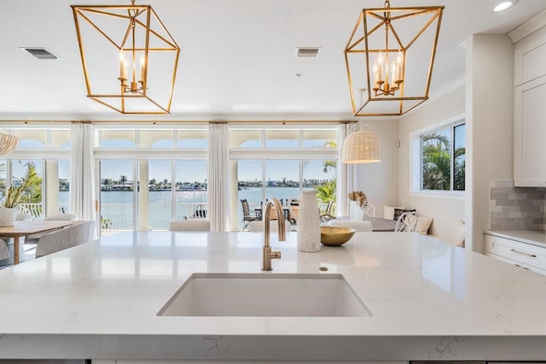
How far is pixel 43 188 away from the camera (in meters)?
5.77

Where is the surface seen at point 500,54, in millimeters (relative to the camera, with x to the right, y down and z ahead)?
(2089, -1164, 2531)

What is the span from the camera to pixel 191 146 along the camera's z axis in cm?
581

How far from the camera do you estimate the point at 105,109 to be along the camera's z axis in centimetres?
526

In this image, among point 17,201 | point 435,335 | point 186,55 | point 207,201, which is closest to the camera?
point 435,335

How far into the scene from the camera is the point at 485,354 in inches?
24.2

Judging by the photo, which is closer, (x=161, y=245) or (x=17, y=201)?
(x=161, y=245)

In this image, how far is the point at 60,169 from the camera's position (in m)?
5.82

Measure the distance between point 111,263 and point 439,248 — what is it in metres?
1.61

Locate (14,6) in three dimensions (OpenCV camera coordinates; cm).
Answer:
(-208, -141, 223)

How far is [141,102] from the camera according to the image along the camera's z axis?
15.4ft

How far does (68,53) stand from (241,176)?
3509mm

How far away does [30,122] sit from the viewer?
5600mm

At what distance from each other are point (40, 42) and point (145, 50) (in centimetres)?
239

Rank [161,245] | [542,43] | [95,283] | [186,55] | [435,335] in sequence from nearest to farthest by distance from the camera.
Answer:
1. [435,335]
2. [95,283]
3. [161,245]
4. [542,43]
5. [186,55]

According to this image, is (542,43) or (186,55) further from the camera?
(186,55)

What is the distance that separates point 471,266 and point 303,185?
15.8ft

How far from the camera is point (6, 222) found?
350cm

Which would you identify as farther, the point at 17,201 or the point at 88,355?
the point at 17,201

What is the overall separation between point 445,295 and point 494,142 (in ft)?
7.76

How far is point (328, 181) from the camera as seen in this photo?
19.6 feet

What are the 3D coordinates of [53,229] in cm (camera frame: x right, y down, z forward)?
(-286, 62, 354)

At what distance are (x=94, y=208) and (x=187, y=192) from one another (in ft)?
5.97
